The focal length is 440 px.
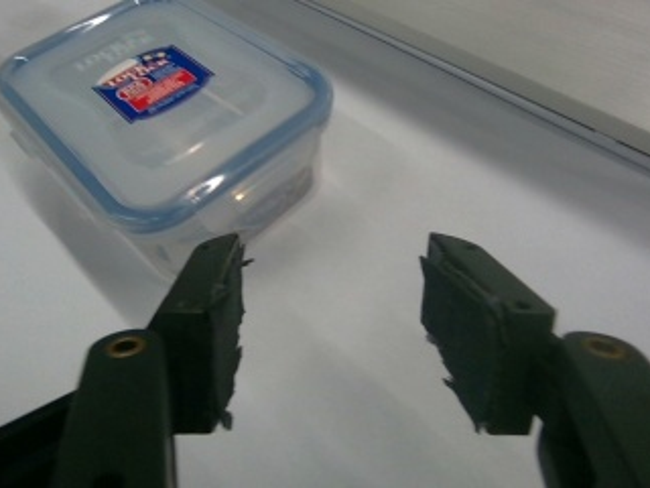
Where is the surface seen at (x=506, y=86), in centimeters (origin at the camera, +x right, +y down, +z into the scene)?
(8.7, -7.6, 21.8)

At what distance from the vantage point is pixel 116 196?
0.428 ft

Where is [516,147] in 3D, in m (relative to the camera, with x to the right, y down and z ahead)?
(0.088, -0.044, 0.208)

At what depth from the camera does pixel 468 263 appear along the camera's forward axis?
0.291 ft

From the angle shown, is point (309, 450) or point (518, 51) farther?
point (518, 51)

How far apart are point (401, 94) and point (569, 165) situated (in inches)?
3.38

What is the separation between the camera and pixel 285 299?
0.550 ft

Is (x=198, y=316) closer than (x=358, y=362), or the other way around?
(x=198, y=316)

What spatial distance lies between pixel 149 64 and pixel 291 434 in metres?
0.143

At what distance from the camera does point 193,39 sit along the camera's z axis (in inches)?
6.81

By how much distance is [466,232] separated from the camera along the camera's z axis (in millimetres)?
183

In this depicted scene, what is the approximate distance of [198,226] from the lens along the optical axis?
138mm

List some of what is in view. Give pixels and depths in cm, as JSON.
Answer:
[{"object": "small container", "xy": [161, 123], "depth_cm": 14.6}]

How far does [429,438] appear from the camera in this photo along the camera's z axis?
14.2 cm

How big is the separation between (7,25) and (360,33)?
0.235 m

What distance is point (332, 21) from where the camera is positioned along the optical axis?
0.880 feet

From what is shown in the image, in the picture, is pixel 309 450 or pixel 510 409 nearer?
pixel 510 409

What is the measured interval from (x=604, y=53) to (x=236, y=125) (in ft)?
0.615
